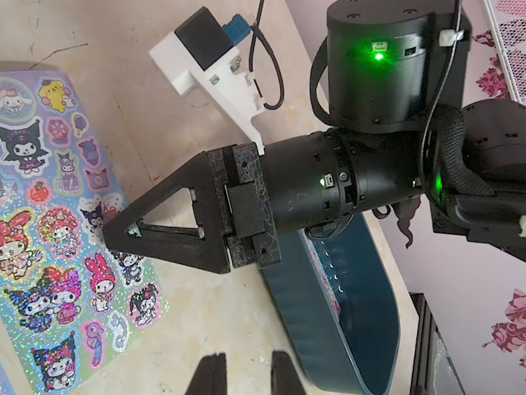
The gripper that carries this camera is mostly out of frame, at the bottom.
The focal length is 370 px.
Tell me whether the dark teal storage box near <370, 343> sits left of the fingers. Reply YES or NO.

NO

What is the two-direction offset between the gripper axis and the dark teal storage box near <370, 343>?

153 mm to the right, 281 mm down.

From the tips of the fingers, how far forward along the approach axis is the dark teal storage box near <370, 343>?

About 236 mm.

